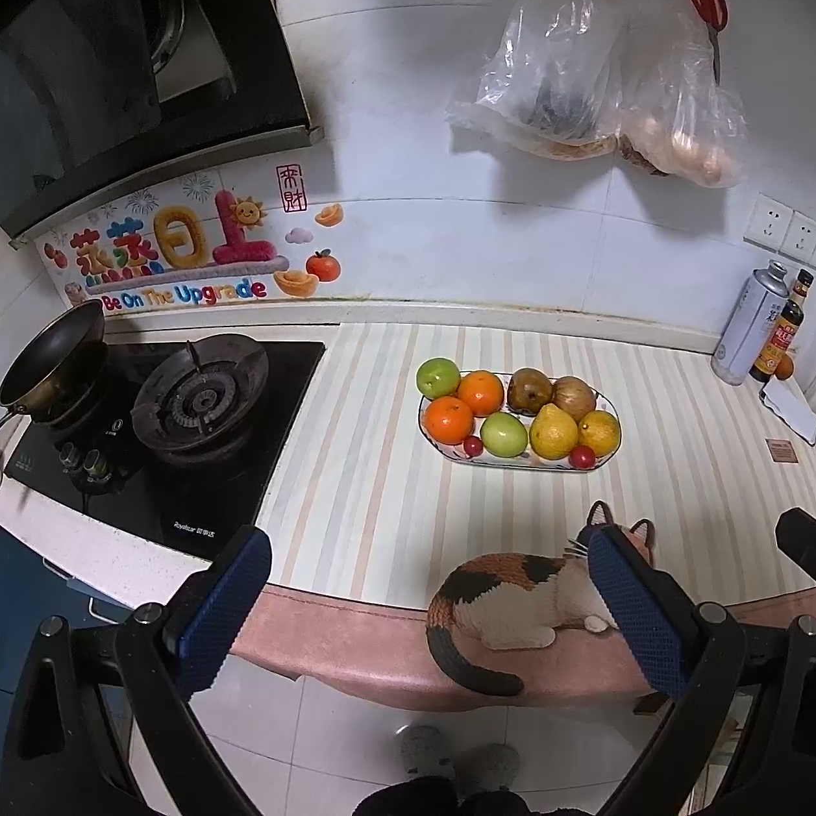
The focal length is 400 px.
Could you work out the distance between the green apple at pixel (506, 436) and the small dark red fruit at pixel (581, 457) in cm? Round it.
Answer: The distance is about 10 centimeters.
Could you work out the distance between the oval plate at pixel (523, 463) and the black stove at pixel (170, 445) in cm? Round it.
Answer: The distance is about 49 centimeters.
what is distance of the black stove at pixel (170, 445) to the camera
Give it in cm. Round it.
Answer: Around 49 centimeters.
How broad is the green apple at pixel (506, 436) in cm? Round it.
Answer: That'd be about 6 centimeters.
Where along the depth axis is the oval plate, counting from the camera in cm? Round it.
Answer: Maybe 48 centimeters.
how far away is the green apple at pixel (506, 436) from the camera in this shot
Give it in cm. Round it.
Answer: Maybe 47 centimeters.
